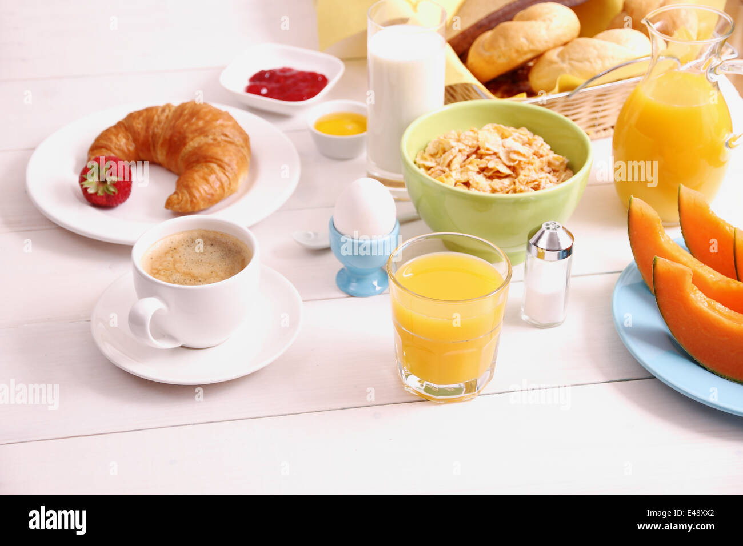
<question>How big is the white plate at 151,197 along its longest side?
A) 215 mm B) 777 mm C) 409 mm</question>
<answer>A</answer>
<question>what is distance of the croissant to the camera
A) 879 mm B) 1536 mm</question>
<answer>A</answer>
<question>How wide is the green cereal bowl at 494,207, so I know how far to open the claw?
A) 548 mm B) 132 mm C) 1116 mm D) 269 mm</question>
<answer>B</answer>
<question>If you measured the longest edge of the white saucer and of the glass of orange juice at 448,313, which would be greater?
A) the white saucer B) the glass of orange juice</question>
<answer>A</answer>
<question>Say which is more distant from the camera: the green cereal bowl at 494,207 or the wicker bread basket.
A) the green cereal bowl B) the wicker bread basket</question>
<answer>B</answer>
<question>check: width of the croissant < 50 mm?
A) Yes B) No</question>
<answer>B</answer>
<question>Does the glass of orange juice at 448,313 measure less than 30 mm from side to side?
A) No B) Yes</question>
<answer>A</answer>
